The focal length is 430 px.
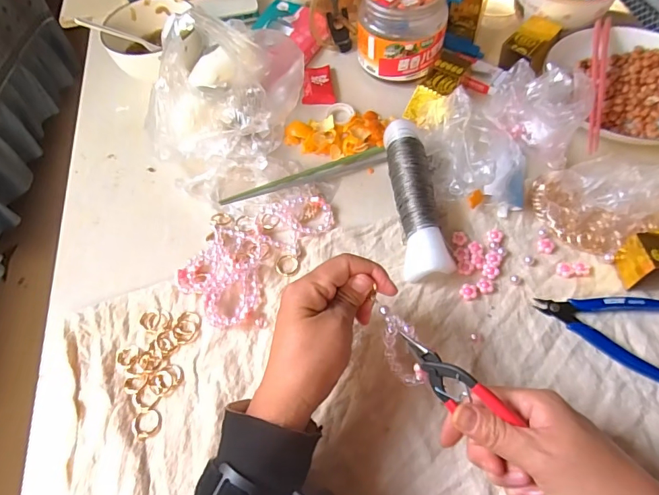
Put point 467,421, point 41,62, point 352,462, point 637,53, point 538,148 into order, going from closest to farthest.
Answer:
point 467,421, point 352,462, point 538,148, point 637,53, point 41,62

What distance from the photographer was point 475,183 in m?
0.424

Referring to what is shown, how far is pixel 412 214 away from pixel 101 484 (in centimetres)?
35.7

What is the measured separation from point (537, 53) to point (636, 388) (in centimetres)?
39.4

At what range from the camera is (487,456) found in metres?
0.305

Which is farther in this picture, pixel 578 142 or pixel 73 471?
pixel 578 142

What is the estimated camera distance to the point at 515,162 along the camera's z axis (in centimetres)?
44.4

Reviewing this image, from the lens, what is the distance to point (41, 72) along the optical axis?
1.220 meters

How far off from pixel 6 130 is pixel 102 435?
104.4cm

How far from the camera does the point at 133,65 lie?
1.865 ft

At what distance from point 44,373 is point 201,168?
26.7 centimetres

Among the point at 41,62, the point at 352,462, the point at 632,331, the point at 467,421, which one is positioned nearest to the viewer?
the point at 467,421

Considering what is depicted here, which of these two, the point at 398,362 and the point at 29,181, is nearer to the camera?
the point at 398,362

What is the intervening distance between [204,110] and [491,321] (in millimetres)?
340

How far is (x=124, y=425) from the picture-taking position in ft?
1.205

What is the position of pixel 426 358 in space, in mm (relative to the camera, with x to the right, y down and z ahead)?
(72, 83, 321)

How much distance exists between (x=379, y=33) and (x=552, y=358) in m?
0.416

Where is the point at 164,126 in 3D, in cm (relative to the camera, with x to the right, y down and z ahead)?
(-16.4, -12.0, 42.7)

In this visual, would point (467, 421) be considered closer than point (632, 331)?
Yes

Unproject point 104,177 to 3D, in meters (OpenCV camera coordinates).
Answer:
(-0.274, -0.086, 0.523)

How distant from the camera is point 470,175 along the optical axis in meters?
0.424

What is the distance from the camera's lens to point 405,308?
40.8 centimetres

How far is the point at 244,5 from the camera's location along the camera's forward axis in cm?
64.1
